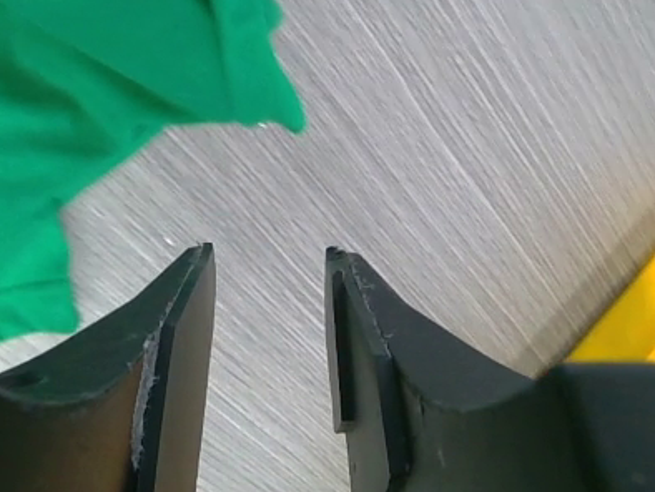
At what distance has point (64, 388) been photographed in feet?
0.233

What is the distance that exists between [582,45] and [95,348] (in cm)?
34.3

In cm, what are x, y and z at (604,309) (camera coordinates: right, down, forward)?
(17.2, 3.9, 42.1)

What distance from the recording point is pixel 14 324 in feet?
0.814

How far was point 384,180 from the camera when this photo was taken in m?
0.319

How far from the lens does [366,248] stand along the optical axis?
1.064 feet

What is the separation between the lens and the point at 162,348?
90 mm

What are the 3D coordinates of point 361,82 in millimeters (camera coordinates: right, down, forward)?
(16, -76, 299)

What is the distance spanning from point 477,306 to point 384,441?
0.985ft

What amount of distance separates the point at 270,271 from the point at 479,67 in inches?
5.82

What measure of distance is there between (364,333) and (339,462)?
27.2cm

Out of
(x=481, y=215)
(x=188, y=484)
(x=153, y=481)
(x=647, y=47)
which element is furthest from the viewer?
(x=647, y=47)

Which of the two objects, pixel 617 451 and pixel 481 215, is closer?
pixel 617 451

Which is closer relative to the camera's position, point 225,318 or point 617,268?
point 225,318

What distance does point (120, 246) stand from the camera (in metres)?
0.266

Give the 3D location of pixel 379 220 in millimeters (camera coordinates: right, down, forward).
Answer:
(25, -13, 324)

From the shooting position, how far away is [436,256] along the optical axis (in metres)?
0.347

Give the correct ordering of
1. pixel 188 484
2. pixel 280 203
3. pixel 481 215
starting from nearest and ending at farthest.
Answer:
pixel 188 484, pixel 280 203, pixel 481 215

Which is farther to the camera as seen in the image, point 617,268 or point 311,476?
point 617,268

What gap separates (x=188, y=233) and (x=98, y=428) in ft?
0.737

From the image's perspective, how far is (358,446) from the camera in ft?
0.350

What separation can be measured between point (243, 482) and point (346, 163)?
0.537 ft

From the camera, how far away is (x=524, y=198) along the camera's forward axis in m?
0.365
